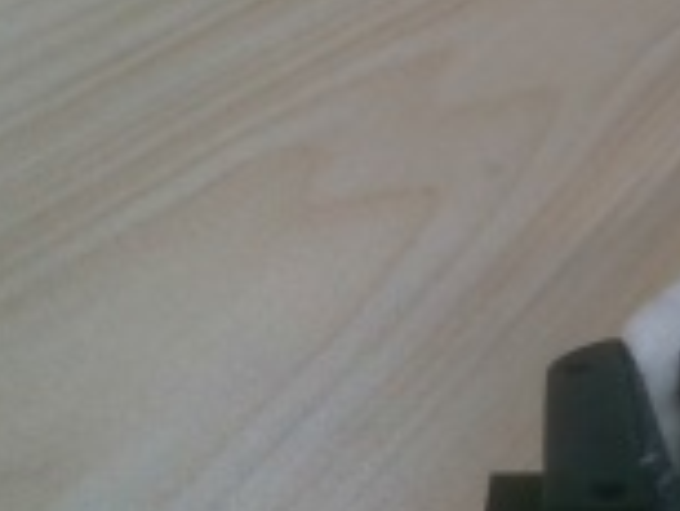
Checking: how far is the bench near (73,162) from my camera right now?
A. 179 millimeters
B. 281 millimeters
A
closer to camera: pixel (535,46) or pixel (415,251)?
A. pixel (535,46)
B. pixel (415,251)
B
How far apart, point to point, are the bench near (73,162) and pixel (535,46)?
A. 99 millimeters
B. 177 millimeters
A
Quick one: pixel (362,144) or pixel (197,464), which is farther out from the camera?
A. pixel (197,464)
B. pixel (362,144)
B
Distance of pixel (673,255) from the lens?
A. 188 millimeters
B. 91 millimeters
A
depth of pixel (246,233)
A. 111 millimeters
B. 439 millimeters
C. 278 millimeters
D. 176 millimeters
D
